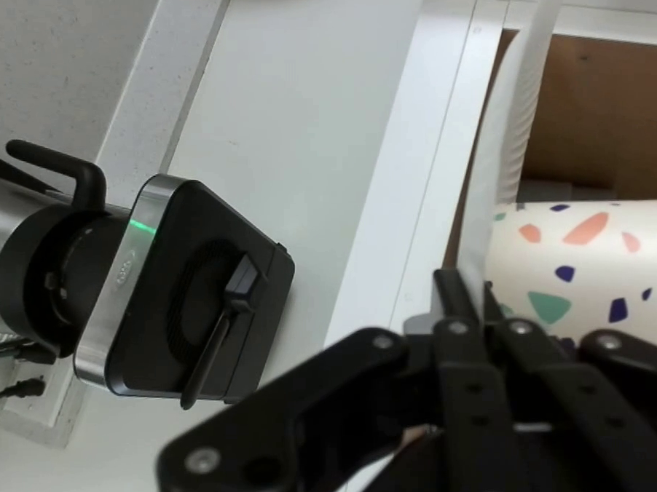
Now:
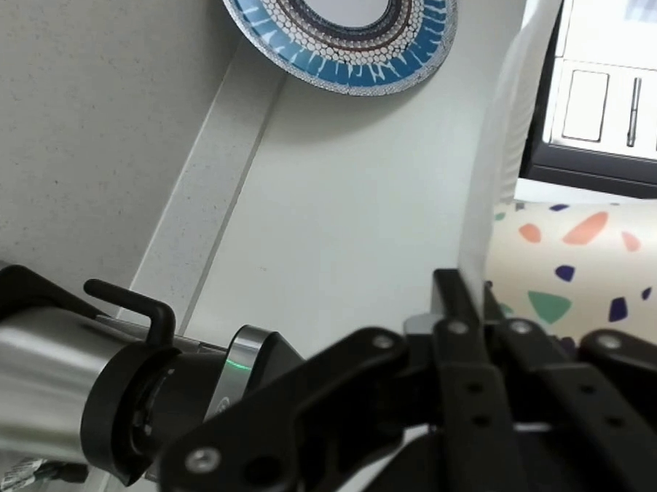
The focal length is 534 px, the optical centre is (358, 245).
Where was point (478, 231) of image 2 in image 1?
moved
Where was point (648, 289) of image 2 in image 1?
moved
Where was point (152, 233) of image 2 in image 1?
[113, 108]
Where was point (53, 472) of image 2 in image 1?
[15, 352]
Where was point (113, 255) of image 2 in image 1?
[65, 128]
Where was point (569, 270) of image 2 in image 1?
moved
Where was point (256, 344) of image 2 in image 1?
[168, 191]
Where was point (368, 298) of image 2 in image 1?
[346, 171]
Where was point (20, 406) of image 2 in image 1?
out of view
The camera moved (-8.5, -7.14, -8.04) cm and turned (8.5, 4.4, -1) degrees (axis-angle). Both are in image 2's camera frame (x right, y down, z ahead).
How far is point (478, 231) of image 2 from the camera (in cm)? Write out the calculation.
Same point in image 1: it moved, so can't triangulate
Depth ≈ 16.1 cm
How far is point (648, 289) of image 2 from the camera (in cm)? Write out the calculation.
Same point in image 1: it moved, so can't triangulate
Depth ≈ 16.4 cm
